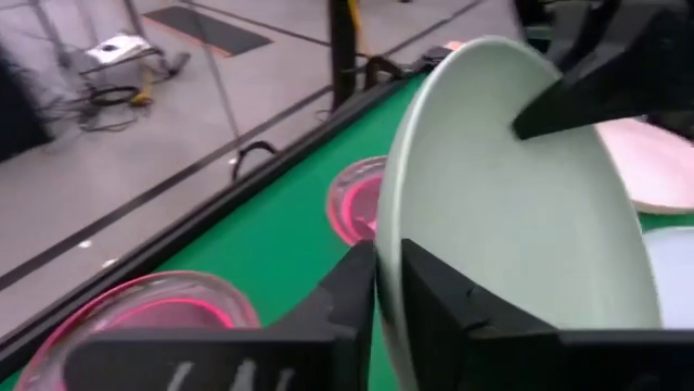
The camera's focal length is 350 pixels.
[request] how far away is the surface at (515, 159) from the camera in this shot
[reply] That's 0.17 meters.
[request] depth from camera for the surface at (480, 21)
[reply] Close to 3.47 meters.
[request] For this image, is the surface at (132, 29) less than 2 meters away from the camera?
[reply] no
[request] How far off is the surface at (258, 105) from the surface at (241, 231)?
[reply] Straight line: 2.08 meters.
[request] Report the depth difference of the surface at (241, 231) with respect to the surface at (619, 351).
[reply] Close to 0.32 meters.
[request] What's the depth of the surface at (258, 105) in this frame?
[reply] 2.27 meters, roughly.
